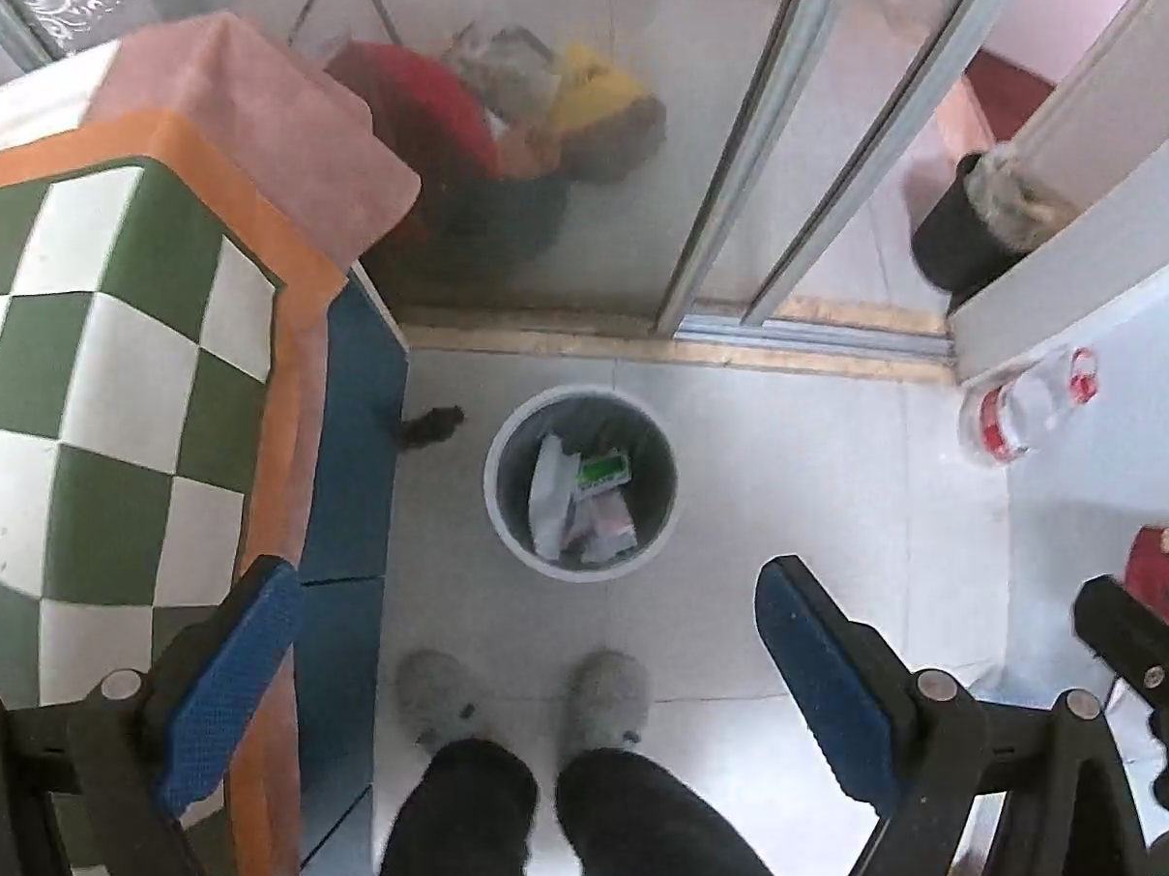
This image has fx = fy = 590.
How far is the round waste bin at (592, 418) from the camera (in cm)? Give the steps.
Actual span: about 25.4 cm
Edges: (483, 483), (677, 483)
Span in pixels = 677 - 483 = 194 px
Depth = focal length * actual span / span in pixels = 590 * 25.4 / 194 = 77.2 cm
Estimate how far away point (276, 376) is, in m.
0.399
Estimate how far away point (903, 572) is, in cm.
92.0
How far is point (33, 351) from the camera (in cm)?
22.6
